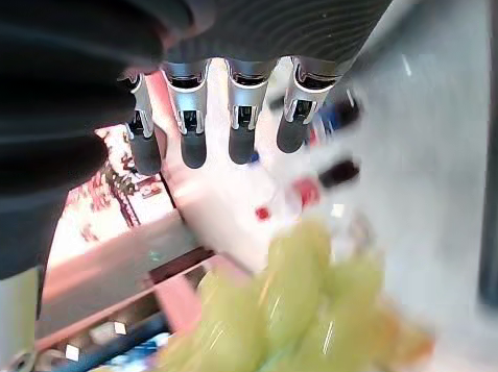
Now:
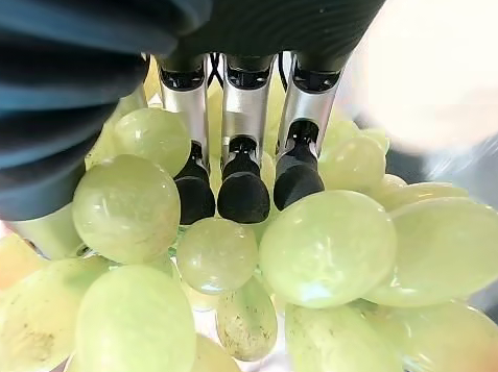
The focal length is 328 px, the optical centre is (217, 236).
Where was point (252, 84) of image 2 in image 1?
on the gripper
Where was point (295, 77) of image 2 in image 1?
on the gripper
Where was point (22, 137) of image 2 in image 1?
on the gripper
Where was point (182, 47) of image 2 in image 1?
on the gripper
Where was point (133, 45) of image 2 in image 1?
on the gripper
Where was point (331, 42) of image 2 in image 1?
on the gripper
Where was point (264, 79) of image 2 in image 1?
on the gripper
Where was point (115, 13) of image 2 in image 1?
on the gripper
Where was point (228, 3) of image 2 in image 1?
on the gripper
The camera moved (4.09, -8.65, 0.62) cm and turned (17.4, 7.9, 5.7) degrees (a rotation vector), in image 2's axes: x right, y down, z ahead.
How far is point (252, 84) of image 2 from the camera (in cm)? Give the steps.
Match in image 1: it moves with the camera, so can't triangulate
Depth ≈ 10.6 cm
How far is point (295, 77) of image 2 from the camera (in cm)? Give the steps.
Match in image 1: it moves with the camera, so can't triangulate
Depth ≈ 9.8 cm
